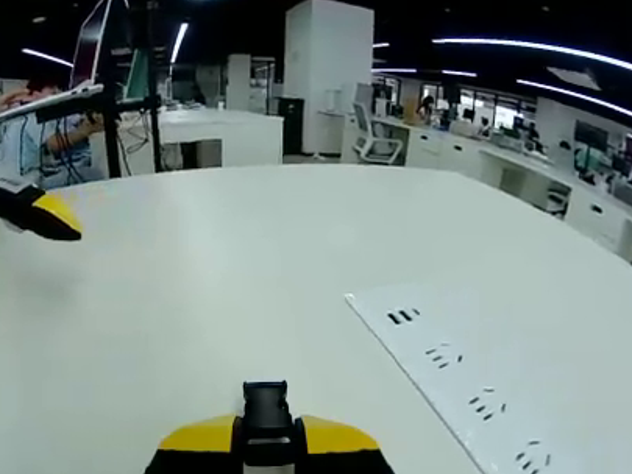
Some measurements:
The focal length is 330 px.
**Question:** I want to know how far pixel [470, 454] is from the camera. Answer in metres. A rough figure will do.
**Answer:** 0.12 m.

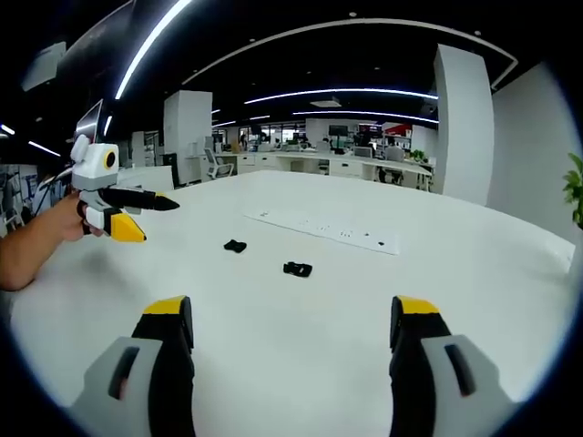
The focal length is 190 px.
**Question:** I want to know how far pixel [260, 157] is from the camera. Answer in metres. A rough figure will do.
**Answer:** 2.66 m.

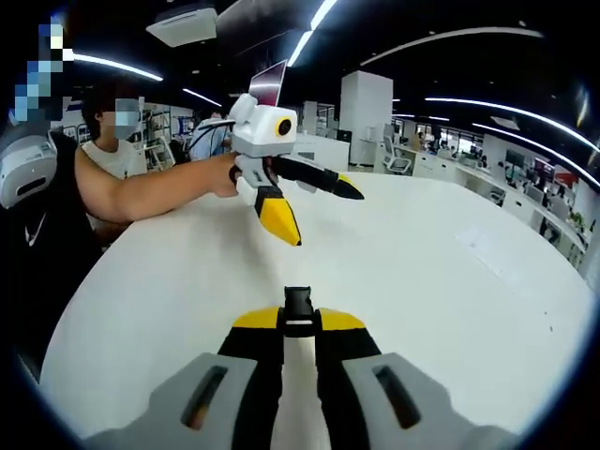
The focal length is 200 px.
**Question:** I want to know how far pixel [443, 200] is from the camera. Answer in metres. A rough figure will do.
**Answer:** 0.46 m.

